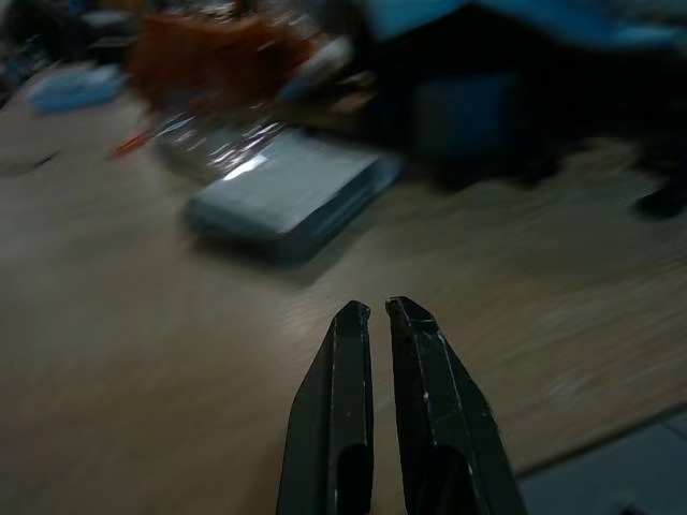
How far off is the spot at pixel <637, 417> from the grey box at <286, 194>? I need it in cm.
=> Best guess: 16.9 cm.
How far into the scene is the grey box at <286, 194>, counting from the camera? I need it in cm.
=> The depth is 22.0 cm.
depth check: the spot at pixel <145, 144> vs the spot at pixel <637, 417>, which is farther
=> The spot at pixel <145, 144> is more distant.
